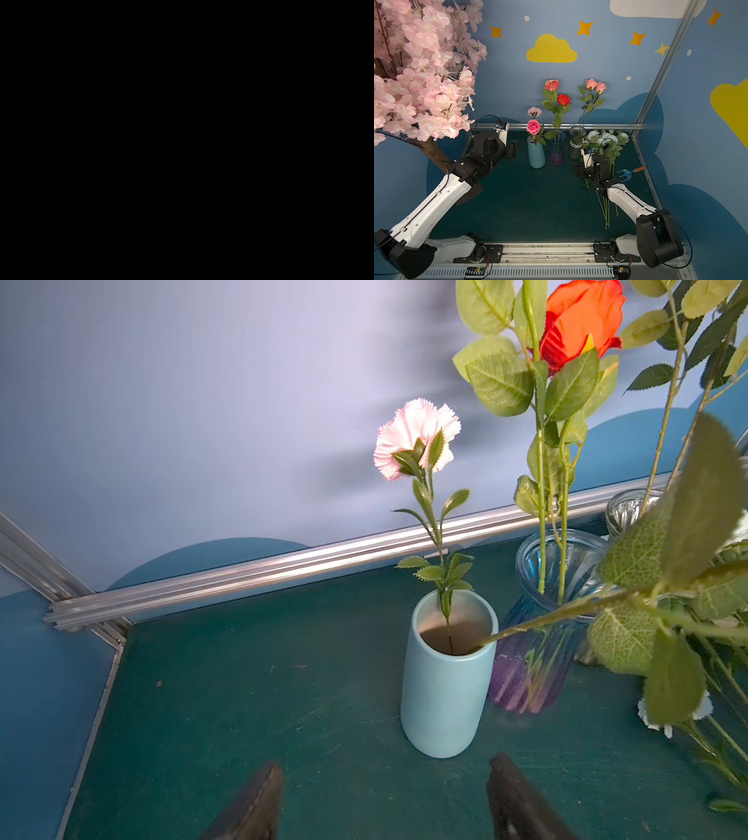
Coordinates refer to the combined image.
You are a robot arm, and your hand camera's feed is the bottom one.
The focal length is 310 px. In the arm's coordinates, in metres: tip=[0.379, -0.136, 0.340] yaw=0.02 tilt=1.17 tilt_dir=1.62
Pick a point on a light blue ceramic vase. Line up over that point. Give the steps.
Light blue ceramic vase: pixel (447, 668)
Spot straight below the gripper: (401, 835)
Error right in the picture: about 0.046 m
Error up in the picture: about 0.100 m
Picture right, in the arm's axes = (cos(yaw), sin(yaw)) = (cos(0.02), sin(0.02)) = (1.000, 0.020)
Picture up, in the arm's axes = (-sin(yaw), cos(yaw)) = (-0.020, 1.000)
Move = error right * picture right + error up * picture up = 0.046 * (1.000, 0.020) + 0.100 * (-0.020, 1.000) = (0.044, 0.101) m
Target = tip + move = (0.379, -0.136) + (0.044, 0.101) = (0.423, -0.035) m
Distance to move = sqrt(0.044^2 + 0.101^2) = 0.110 m
Lined up already (within 0.02 m)? 0.110 >= 0.02, so no
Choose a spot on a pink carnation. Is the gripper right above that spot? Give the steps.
Pink carnation: pixel (415, 435)
Spot straight below the gripper: (401, 835)
Error right in the picture: about 0.023 m
Error up in the picture: about 0.223 m
Picture right, in the arm's axes = (cos(yaw), sin(yaw)) = (cos(0.02), sin(0.02)) = (1.000, 0.020)
Picture up, in the arm's axes = (-sin(yaw), cos(yaw)) = (-0.020, 1.000)
Move = error right * picture right + error up * picture up = 0.023 * (1.000, 0.020) + 0.223 * (-0.020, 1.000) = (0.019, 0.223) m
Target = tip + move = (0.379, -0.136) + (0.019, 0.223) = (0.398, 0.087) m
Distance to move = sqrt(0.019^2 + 0.223^2) = 0.224 m
Lined up (within 0.02 m)? 0.224 >= 0.02, so no
